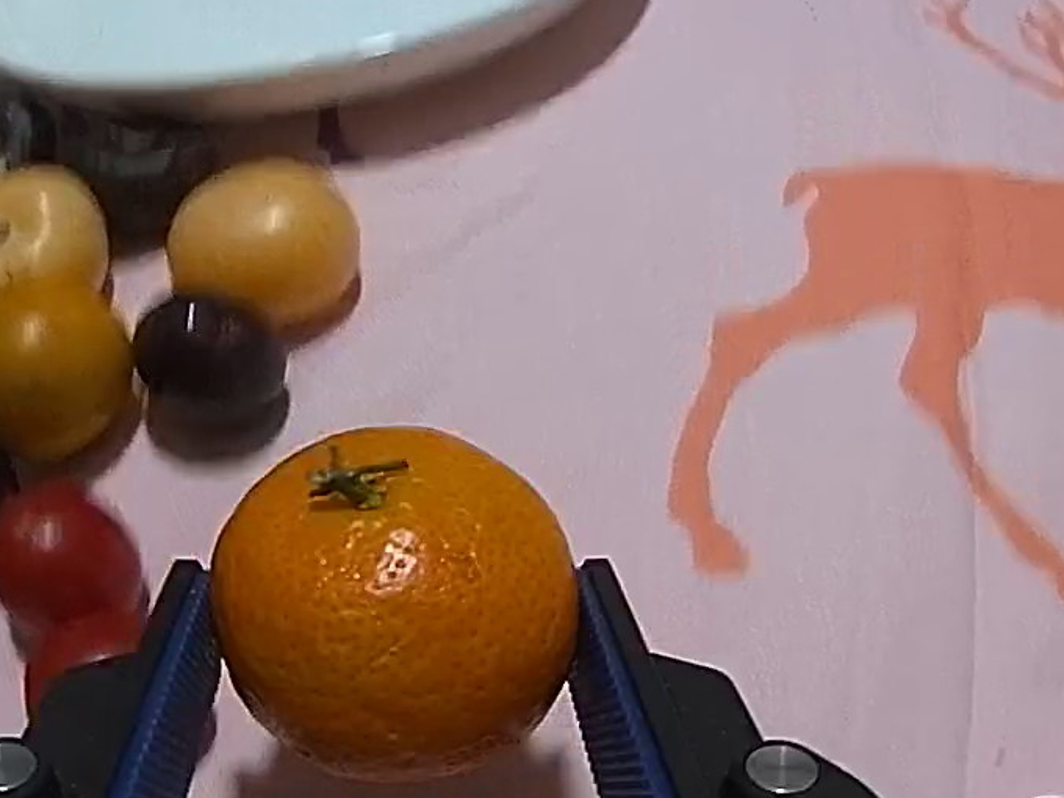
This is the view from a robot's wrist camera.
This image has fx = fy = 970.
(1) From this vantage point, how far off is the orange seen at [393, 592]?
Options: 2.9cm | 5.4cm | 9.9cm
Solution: 9.9cm
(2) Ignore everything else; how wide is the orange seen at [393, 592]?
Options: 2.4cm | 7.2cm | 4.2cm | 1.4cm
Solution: 4.2cm
